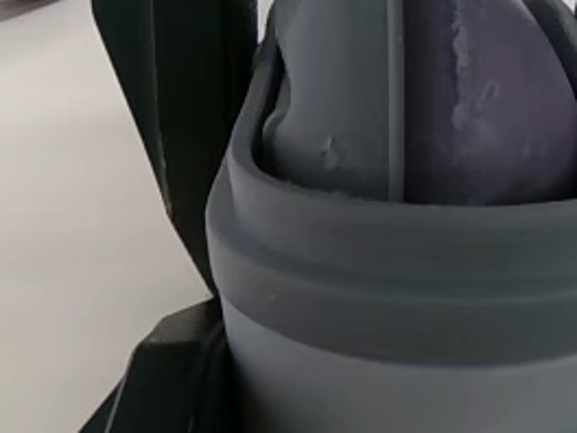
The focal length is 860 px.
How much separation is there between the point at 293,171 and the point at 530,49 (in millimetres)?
23

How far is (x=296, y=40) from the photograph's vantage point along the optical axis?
0.248ft

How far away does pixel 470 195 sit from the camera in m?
0.071

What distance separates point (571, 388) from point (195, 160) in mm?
44

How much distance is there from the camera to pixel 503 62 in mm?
73

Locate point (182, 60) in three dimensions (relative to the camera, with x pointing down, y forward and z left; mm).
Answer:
(-16, 88, 10)

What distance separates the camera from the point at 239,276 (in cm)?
7.1

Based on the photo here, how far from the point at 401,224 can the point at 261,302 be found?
14mm

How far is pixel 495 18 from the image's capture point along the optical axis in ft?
0.243

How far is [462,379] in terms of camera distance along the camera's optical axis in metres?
0.066

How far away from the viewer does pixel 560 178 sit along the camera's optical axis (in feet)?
0.243

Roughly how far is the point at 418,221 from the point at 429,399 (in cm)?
1.5

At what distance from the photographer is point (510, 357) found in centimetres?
6.4

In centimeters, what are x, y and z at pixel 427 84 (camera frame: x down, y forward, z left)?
(-1.1, 7.1, -1.2)

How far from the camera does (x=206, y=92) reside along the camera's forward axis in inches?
3.50

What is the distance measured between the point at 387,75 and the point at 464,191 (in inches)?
0.45

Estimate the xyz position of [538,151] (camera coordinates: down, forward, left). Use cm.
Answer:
(-0.6, 7.3, -2.1)
